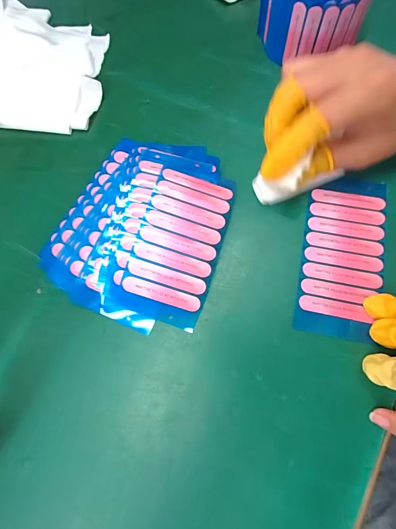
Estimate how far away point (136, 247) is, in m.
0.21
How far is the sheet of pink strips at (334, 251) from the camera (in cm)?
21.7
